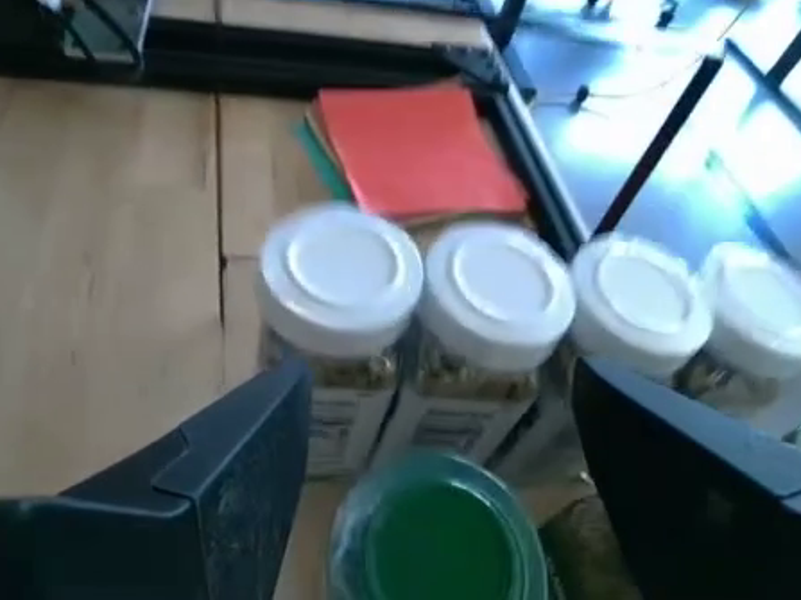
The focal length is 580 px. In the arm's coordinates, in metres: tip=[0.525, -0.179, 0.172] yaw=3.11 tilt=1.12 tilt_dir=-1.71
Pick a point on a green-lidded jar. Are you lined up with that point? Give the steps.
Green-lidded jar: pixel (434, 531)
Spot straight below the gripper: (409, 447)
Offset right in the picture: about 0.005 m
Offset up in the picture: about -0.018 m
Picture right, in the arm's axes = (cos(yaw), sin(yaw)) = (cos(3.11), sin(3.11)) = (-1.000, 0.032)
Picture up, in the arm's axes = (-sin(yaw), cos(yaw)) = (-0.032, -1.000)
Move = offset right * picture right + offset up * picture up = 0.005 * (-1.000, 0.032) + (-0.018) * (-0.032, -1.000) = (-0.004, 0.018) m
Target = tip + move = (0.525, -0.179) + (-0.004, 0.018) = (0.521, -0.161) m
Distance to move = sqrt((-0.004)^2 + 0.018^2) = 0.018 m
Lined up (within 0.02 m)? 0.018 < 0.02, so yes
